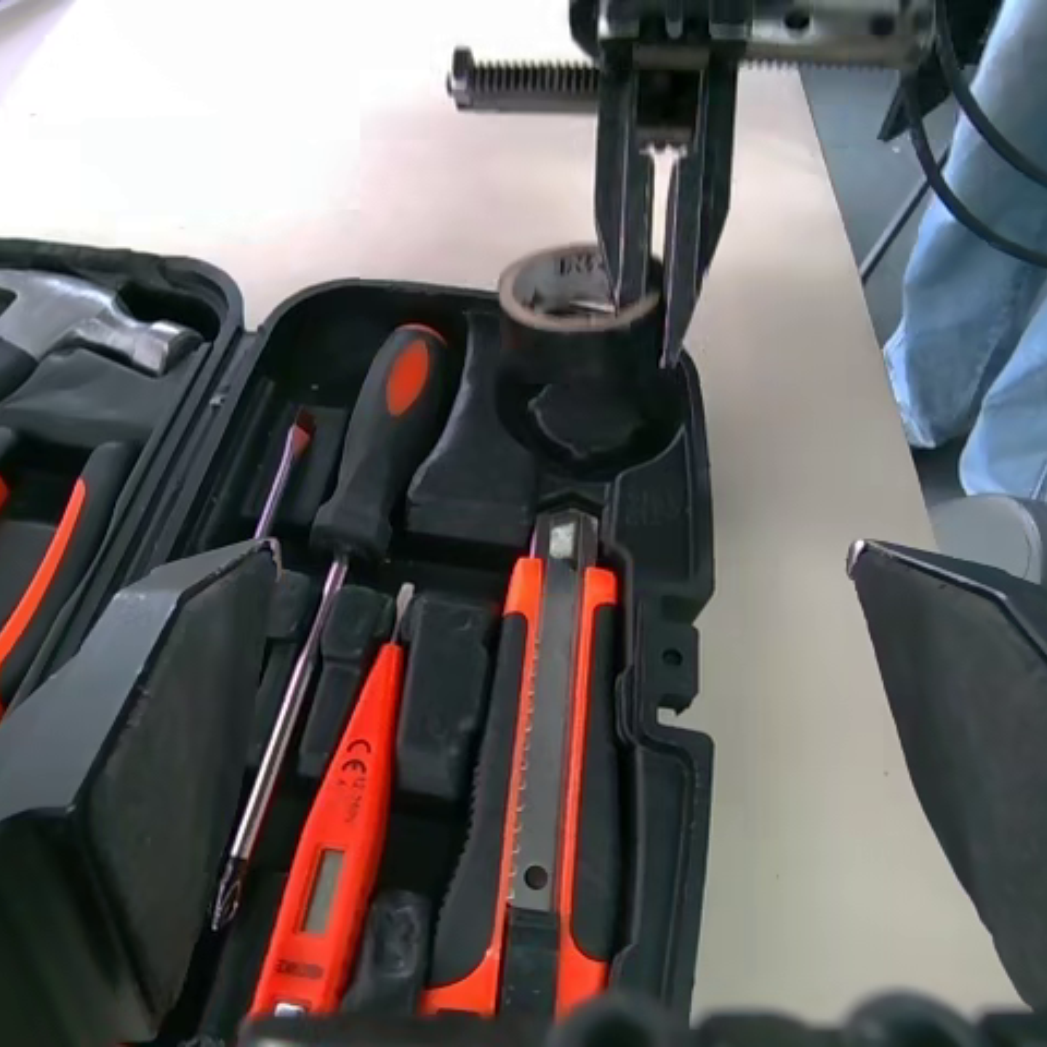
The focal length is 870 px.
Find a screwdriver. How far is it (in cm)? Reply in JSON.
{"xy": [321, 915], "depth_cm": 17.9}
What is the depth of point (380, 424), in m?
0.250
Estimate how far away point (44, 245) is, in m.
0.295
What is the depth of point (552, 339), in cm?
26.8
